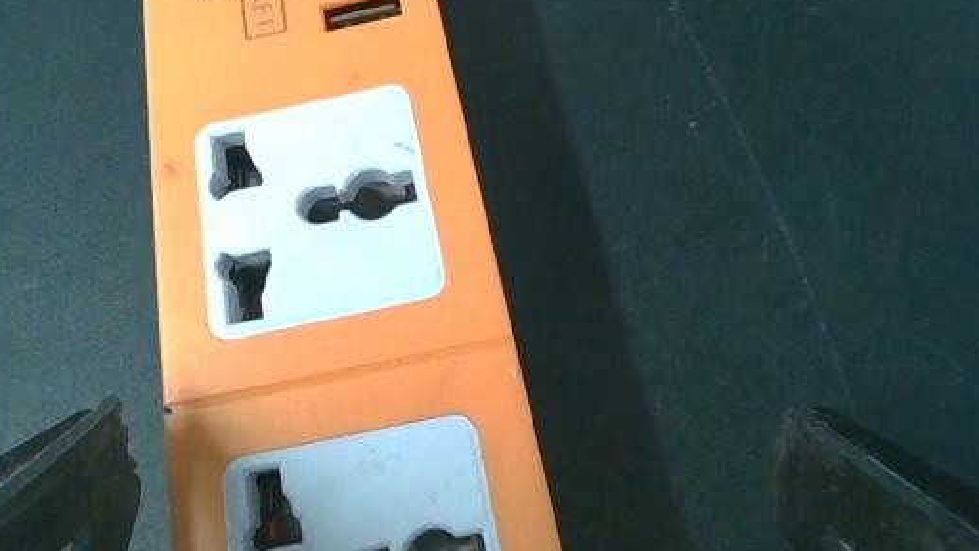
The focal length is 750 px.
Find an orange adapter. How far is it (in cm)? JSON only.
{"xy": [360, 500], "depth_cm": 9.4}
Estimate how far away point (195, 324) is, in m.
0.105
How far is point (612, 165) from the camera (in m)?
0.140
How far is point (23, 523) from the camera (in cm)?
7.1
